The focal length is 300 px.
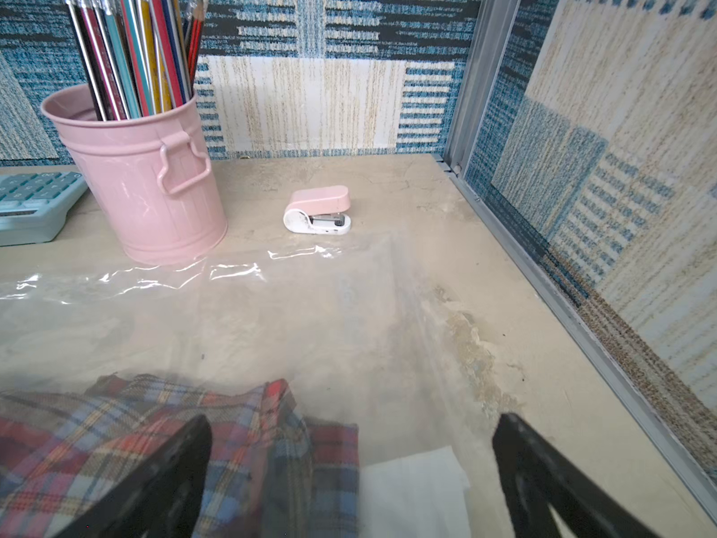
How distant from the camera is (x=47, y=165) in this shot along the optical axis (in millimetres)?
384

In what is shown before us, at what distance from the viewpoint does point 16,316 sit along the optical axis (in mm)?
217

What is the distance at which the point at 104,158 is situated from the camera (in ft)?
0.650

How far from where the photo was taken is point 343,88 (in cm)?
41.3

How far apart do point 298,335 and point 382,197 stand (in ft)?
0.658

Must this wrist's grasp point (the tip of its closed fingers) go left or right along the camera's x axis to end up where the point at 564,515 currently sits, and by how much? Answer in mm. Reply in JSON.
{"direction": "right", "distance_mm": 47}

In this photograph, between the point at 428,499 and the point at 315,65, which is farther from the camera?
the point at 315,65

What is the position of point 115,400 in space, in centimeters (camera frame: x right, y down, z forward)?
(-14.7, 7.4, 18.0)

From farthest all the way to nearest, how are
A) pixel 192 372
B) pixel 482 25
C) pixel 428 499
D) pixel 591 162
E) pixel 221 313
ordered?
pixel 482 25
pixel 591 162
pixel 221 313
pixel 192 372
pixel 428 499

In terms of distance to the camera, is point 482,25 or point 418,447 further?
point 482,25

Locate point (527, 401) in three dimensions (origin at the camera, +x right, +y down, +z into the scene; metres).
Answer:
(0.113, 0.083, 0.205)

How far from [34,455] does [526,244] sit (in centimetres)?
45.7

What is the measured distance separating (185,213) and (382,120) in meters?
0.318

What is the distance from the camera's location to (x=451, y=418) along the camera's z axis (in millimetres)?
194

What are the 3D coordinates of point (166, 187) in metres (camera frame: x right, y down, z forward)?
(-0.142, -0.056, 0.219)

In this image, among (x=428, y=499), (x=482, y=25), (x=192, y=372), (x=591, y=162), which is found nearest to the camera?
(x=428, y=499)

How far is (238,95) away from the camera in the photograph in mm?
394

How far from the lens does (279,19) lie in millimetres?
355

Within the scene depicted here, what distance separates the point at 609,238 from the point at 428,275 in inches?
6.66

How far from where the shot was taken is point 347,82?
1.344ft

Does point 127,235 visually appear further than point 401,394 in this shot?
Yes

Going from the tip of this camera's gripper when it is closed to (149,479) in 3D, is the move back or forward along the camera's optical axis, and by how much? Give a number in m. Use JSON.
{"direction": "back", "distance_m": 0.028}

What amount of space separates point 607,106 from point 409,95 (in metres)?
0.242

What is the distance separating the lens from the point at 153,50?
20.7 cm

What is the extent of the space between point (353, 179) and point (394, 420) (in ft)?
0.926

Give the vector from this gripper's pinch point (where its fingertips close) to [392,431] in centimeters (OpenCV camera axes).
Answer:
(2.2, 4.3, 8.9)

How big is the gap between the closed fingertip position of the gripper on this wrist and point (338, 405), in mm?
103
